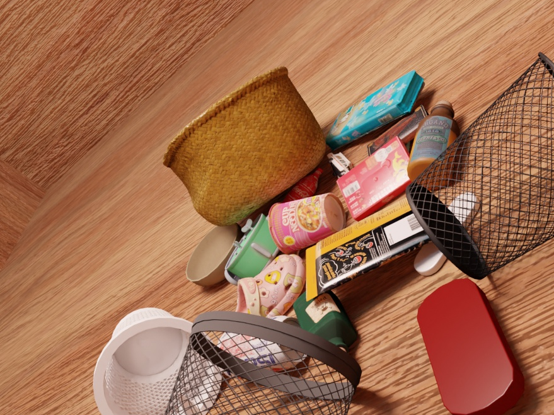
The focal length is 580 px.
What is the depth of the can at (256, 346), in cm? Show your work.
Opposite edges: (219, 347), (298, 323)
Physical size: about 12.5 cm
Size in the image = sqrt((298 - 219)^2 + (347 - 323)^2) = 83 px
Distance from the camera = focal length * physical size / size in the image = 580 * 12.5 / 83 = 87.3 cm
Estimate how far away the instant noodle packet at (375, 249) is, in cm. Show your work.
Opposite edges: (305, 275), (417, 219)
Physical size: about 18.4 cm
Size in the image = sqrt((417 - 305)^2 + (275 - 219)^2) = 125 px
Distance from the camera = focal length * physical size / size in the image = 580 * 18.4 / 125 = 85.4 cm
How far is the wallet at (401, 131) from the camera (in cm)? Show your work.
Opposite edges: (369, 154), (427, 111)
Physical size: about 12.6 cm
Size in the image = sqrt((427 - 369)^2 + (154 - 111)^2) = 72 px
Distance from the camera = focal length * physical size / size in the image = 580 * 12.6 / 72 = 101.5 cm
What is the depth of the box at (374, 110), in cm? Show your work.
Opposite edges: (325, 139), (423, 83)
Physical size: about 21.7 cm
Size in the image = sqrt((423 - 325)^2 + (139 - 83)^2) = 113 px
Distance from the camera = focal length * physical size / size in the image = 580 * 21.7 / 113 = 111.4 cm
